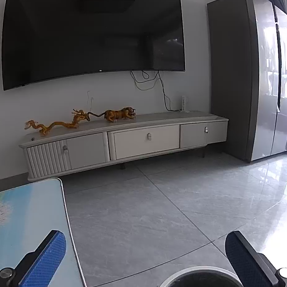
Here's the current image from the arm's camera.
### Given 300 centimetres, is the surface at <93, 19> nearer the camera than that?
yep

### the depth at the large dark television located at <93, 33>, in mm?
Around 1334 millimetres.

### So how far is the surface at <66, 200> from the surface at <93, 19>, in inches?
Best guess: 55.8 inches.

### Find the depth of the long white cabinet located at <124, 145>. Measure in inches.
It's about 57.6 inches away.

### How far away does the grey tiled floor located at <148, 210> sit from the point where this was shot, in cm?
It's roughly 106.6 centimetres from the lens.

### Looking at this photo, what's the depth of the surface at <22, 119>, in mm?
It's roughly 1326 millimetres from the lens.

